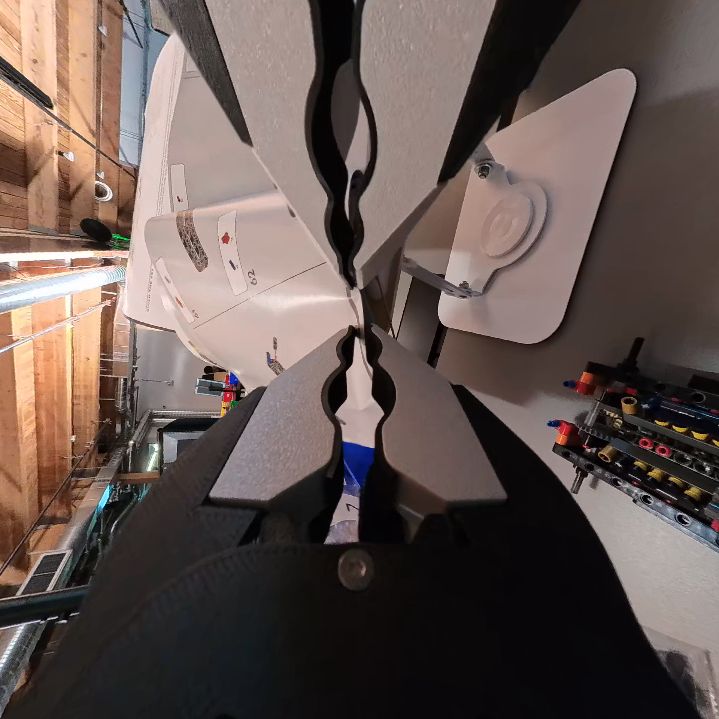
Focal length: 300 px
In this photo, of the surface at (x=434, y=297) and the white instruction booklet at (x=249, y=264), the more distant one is the surface at (x=434, y=297).
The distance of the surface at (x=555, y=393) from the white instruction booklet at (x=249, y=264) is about 26.2 centimetres.
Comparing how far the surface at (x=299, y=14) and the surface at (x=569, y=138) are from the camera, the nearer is the surface at (x=299, y=14).
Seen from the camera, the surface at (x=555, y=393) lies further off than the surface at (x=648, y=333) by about 5.2 centimetres.
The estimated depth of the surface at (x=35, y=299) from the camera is 291.1 centimetres.
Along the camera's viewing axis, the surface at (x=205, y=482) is 6.7 centimetres out.
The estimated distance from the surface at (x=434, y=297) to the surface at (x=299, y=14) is 37.7 centimetres.
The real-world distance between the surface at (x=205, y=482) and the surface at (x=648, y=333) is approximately 27.5 centimetres.
